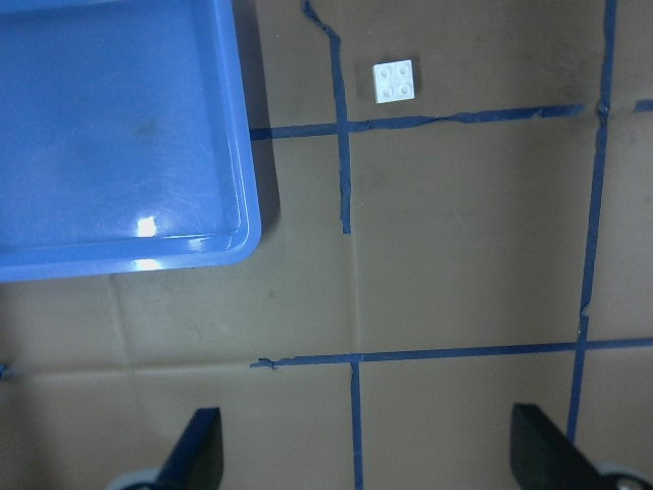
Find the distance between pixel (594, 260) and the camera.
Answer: 0.471 meters
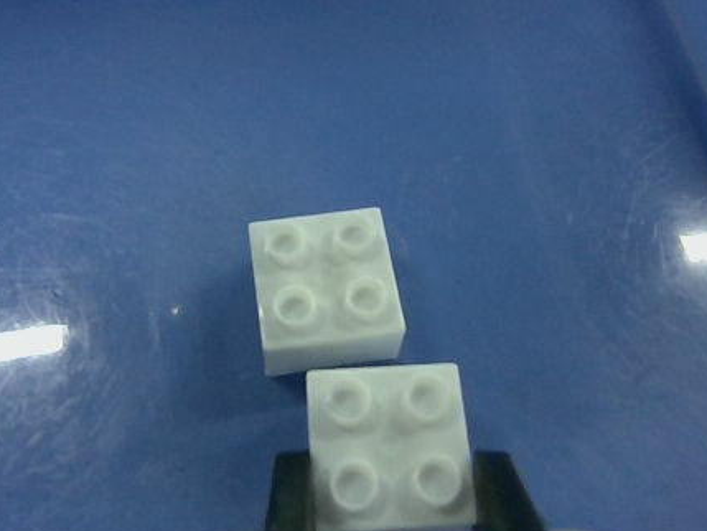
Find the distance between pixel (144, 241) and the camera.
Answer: 0.198 meters
